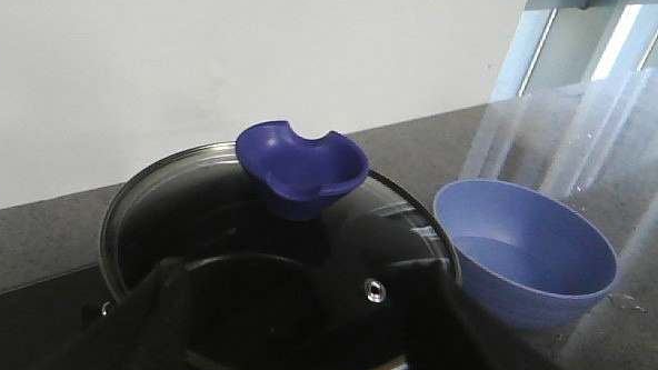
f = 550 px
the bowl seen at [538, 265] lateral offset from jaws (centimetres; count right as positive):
22
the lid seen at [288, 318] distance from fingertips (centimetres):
11
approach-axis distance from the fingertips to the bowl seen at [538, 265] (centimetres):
33
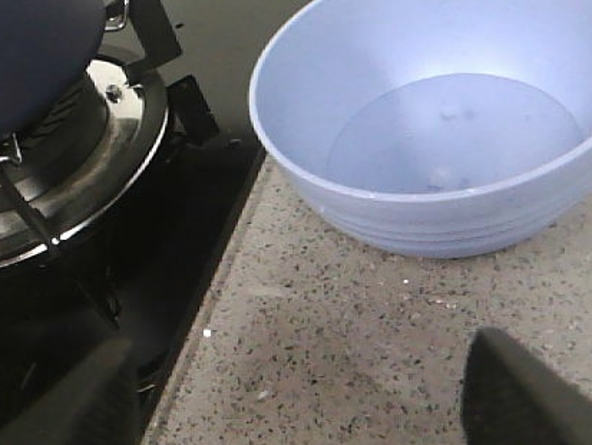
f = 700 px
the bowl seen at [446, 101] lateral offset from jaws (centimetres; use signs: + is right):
7
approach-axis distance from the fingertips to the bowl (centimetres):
23
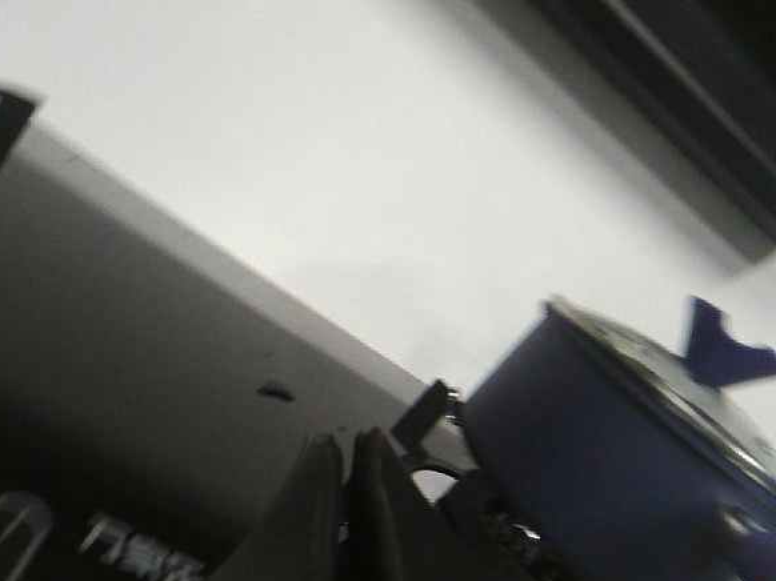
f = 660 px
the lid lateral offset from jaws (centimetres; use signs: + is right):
16
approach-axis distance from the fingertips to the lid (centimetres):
18
